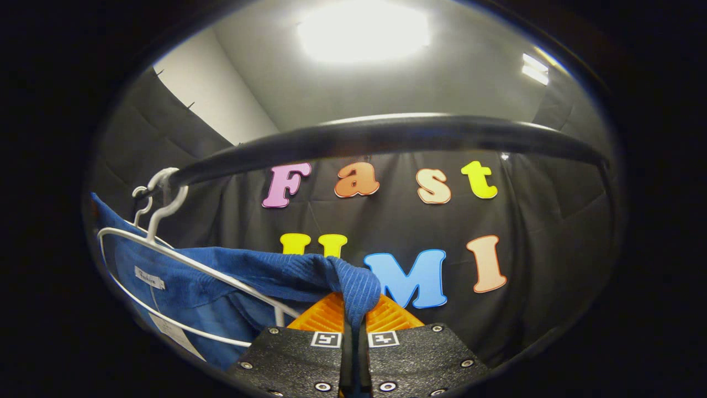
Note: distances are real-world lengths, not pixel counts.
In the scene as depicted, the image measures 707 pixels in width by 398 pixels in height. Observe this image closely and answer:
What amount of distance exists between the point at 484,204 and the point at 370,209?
58.3 cm

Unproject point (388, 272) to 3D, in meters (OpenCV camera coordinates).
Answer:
(0.134, 0.319, 0.655)

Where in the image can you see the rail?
(386, 135)

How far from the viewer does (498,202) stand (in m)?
0.675

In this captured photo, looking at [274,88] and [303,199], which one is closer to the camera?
[303,199]

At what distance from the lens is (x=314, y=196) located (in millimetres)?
894

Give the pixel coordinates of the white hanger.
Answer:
[177,257]

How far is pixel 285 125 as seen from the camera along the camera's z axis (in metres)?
2.474

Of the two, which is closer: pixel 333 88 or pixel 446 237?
pixel 446 237

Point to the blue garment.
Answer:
[221, 287]

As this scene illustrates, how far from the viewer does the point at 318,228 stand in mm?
807

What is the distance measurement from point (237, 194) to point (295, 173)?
0.407 metres

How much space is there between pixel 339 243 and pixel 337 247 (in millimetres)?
21

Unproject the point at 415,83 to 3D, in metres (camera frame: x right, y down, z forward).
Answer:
(0.752, -1.674, 1.612)

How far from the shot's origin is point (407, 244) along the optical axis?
2.311ft

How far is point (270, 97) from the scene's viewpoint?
1841 millimetres

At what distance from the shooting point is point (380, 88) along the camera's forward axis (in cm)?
176.2

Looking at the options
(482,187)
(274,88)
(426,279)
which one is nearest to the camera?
(426,279)

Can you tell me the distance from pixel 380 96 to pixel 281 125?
164.1cm

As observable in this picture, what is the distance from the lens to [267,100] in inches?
74.18
